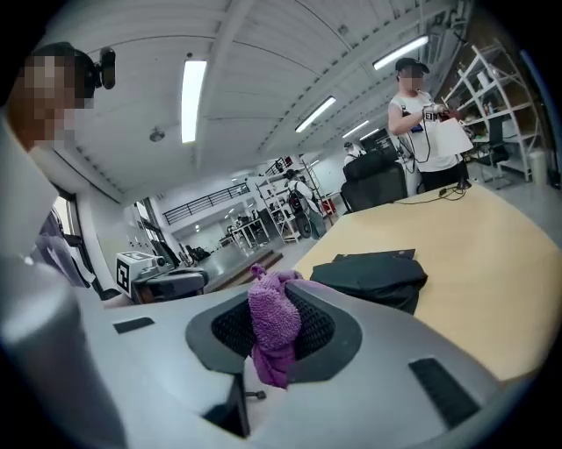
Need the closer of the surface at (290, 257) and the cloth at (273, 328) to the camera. the cloth at (273, 328)
